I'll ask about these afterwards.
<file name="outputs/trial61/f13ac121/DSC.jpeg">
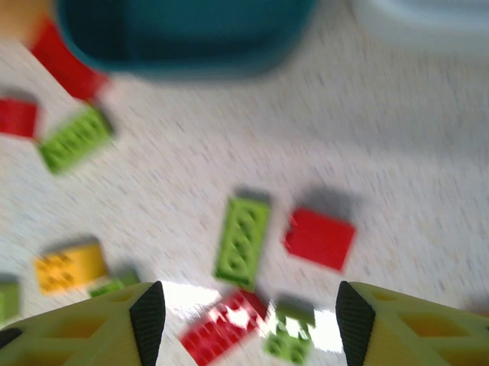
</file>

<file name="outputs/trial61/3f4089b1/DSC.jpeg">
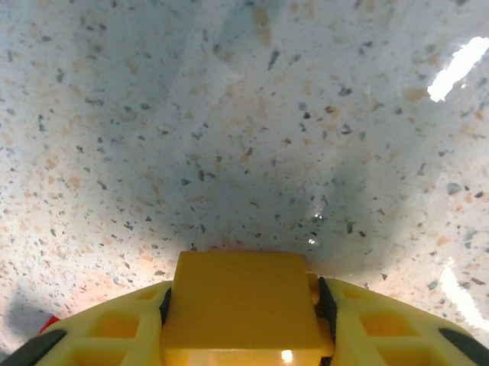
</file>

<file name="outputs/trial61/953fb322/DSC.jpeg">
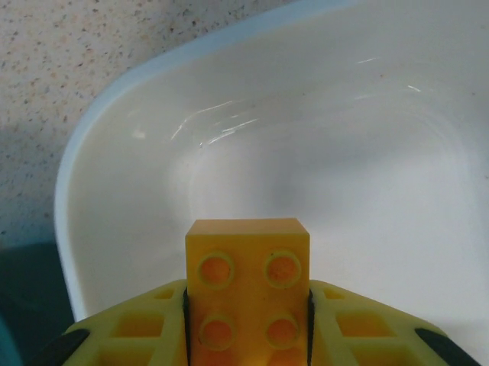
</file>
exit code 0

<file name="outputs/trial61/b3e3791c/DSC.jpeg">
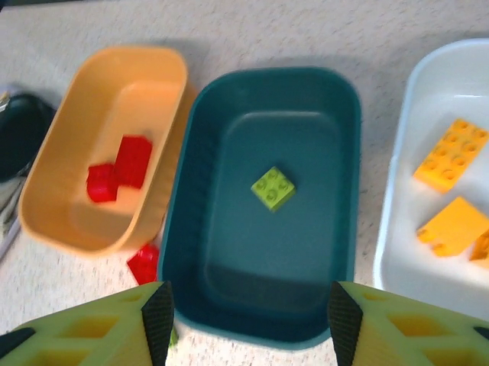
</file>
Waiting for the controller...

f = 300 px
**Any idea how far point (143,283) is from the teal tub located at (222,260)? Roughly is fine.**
3 inches

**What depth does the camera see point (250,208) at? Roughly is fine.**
13 inches

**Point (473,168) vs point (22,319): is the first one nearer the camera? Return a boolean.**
true

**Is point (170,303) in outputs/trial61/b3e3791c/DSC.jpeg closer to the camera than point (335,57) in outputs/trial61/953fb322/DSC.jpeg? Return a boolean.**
true

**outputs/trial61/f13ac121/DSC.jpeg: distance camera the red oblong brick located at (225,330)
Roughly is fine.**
9 inches

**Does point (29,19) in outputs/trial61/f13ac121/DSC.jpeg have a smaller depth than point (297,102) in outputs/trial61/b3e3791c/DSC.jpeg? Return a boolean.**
true

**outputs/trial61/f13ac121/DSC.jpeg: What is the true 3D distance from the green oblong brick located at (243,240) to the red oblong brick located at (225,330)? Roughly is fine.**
3 inches

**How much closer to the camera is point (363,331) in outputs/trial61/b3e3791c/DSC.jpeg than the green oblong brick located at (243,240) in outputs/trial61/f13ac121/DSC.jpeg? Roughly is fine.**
6 inches

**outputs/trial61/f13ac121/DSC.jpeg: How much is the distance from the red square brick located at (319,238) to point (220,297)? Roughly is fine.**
4 inches

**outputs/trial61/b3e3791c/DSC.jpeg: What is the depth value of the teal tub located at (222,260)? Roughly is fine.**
12 inches

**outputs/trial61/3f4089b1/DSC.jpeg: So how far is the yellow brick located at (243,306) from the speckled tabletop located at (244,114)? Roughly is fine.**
2 inches

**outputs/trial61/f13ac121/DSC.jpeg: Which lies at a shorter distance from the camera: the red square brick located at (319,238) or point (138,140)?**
the red square brick located at (319,238)

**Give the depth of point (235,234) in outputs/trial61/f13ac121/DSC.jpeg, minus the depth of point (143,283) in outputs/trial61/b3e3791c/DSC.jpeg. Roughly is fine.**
-3 inches

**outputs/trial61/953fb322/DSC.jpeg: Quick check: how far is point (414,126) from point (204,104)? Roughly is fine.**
3 inches

